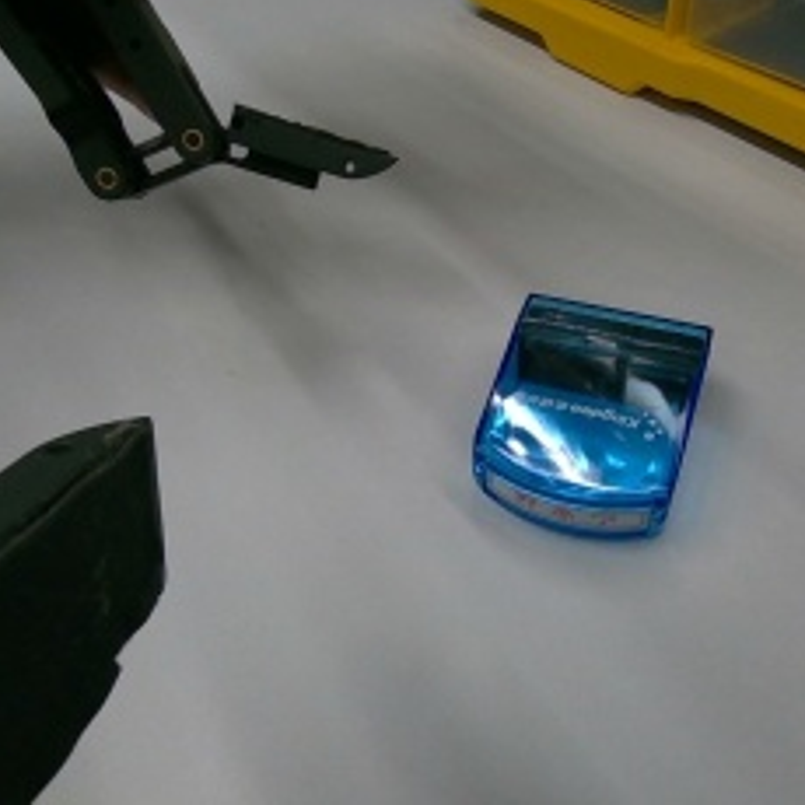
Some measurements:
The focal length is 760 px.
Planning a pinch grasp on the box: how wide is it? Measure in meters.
The box: about 0.047 m.
